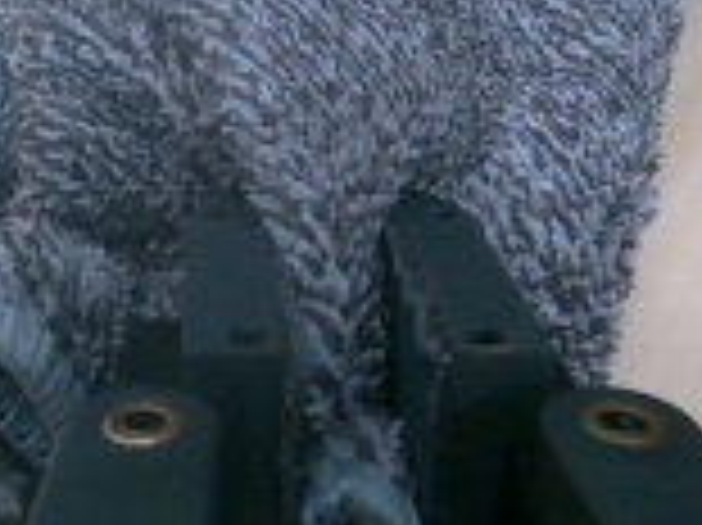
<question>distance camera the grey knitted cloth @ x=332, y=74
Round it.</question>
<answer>0.09 m, roughly.</answer>
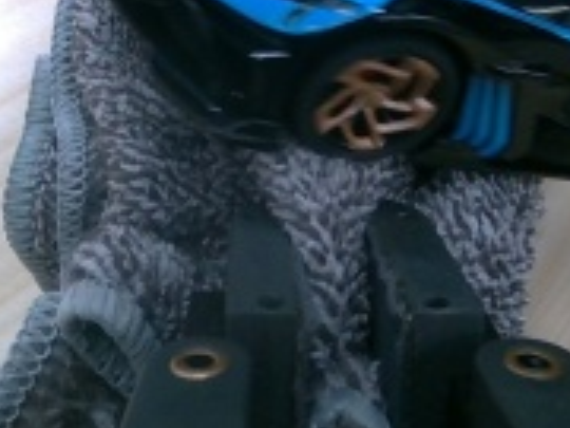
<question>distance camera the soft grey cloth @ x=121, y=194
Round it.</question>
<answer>0.09 m, roughly.</answer>
